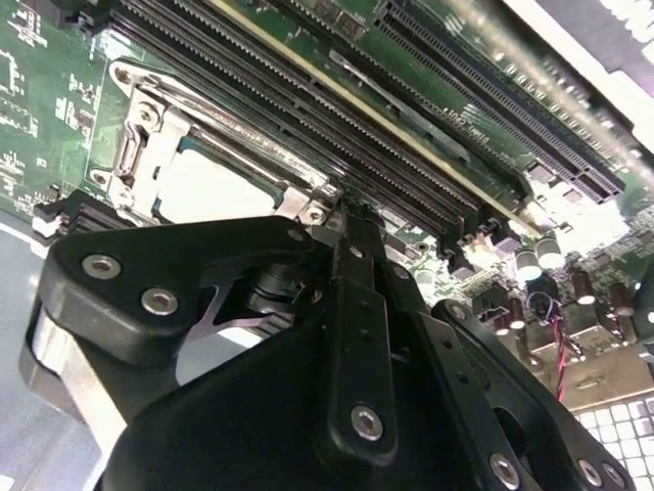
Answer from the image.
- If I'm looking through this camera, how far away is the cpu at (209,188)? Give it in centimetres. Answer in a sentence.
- The camera sees the cpu at (209,188) at a depth of 15.5 centimetres.
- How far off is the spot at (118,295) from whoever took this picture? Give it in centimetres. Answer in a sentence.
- The camera is separated from the spot at (118,295) by 6.8 centimetres.
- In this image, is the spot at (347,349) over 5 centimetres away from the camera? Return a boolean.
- true
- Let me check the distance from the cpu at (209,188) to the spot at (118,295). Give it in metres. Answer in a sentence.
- A string stretched from the cpu at (209,188) to the spot at (118,295) would measure 0.093 metres.
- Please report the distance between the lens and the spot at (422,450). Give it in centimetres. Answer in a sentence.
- In camera coordinates, the spot at (422,450) has a depth of 6.9 centimetres.
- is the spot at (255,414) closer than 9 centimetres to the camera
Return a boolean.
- true
